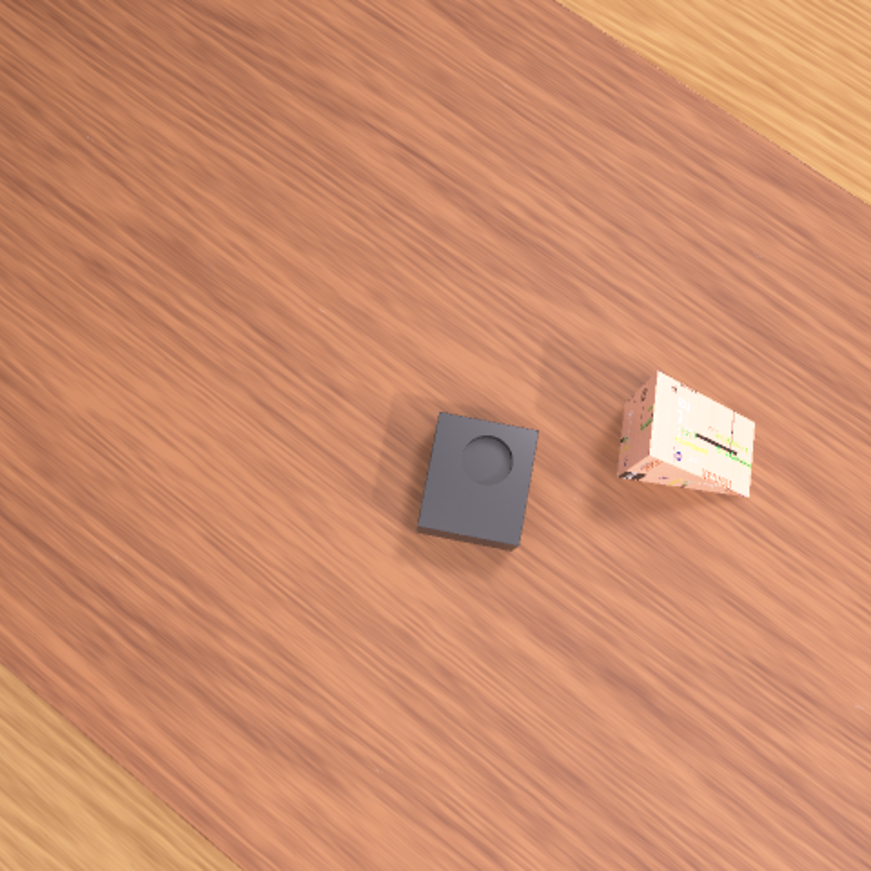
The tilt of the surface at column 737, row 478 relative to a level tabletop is 43 degrees.
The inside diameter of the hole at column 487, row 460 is 0.032 meters.
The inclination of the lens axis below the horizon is 78 degrees.
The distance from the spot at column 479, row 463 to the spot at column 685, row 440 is 0.124 meters.
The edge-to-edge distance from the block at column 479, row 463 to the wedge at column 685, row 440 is 0.059 meters.
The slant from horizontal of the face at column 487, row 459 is 0 degrees.
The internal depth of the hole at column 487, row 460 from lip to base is 0.007 meters.
